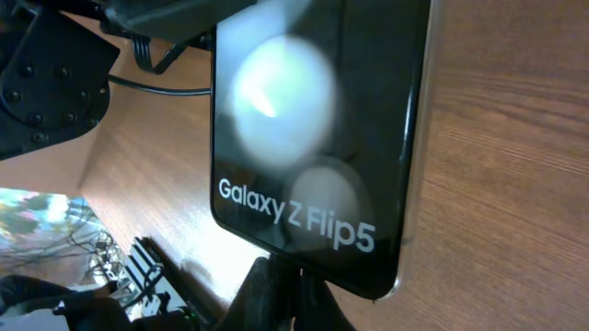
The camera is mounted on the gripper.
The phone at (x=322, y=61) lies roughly 0.064 m from the fingertips.
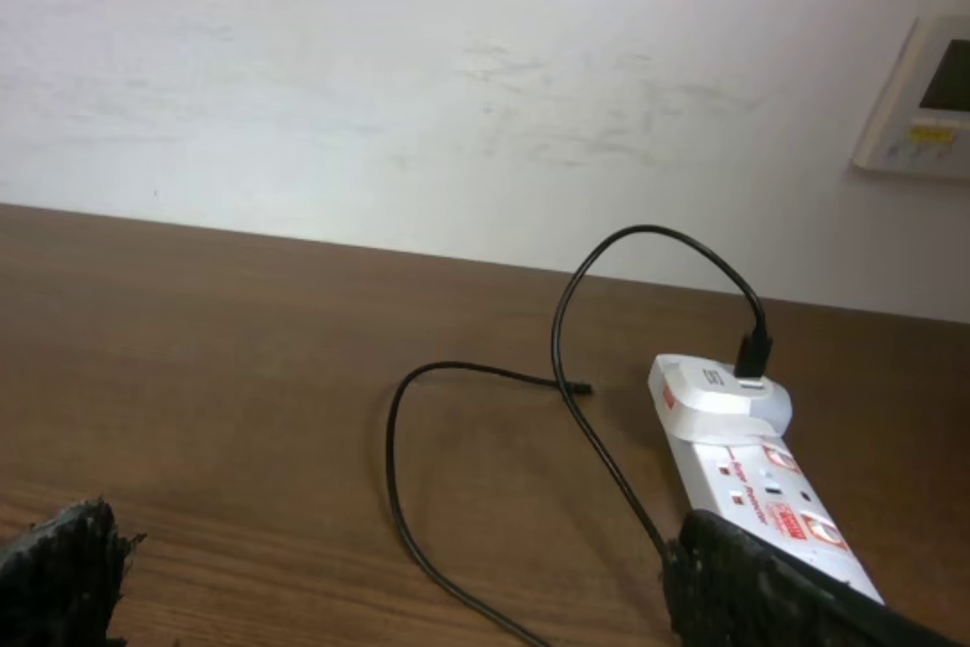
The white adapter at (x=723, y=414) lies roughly 0.307 m from the fingertips.
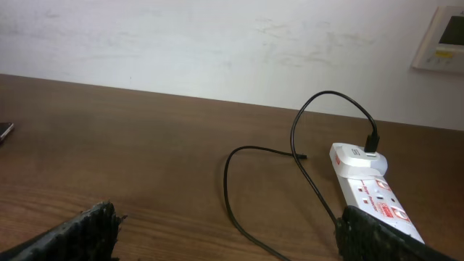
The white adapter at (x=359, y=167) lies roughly 0.307 m from the fingertips.
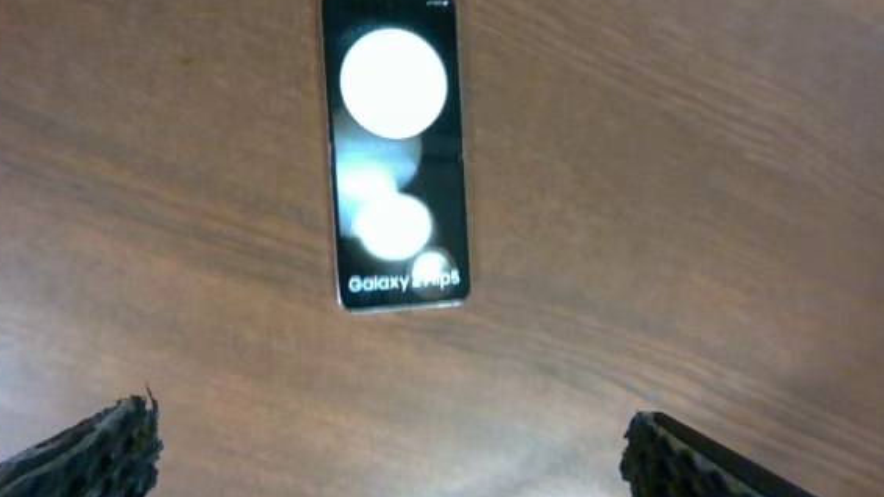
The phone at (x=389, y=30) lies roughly 0.231 m from the fingertips.
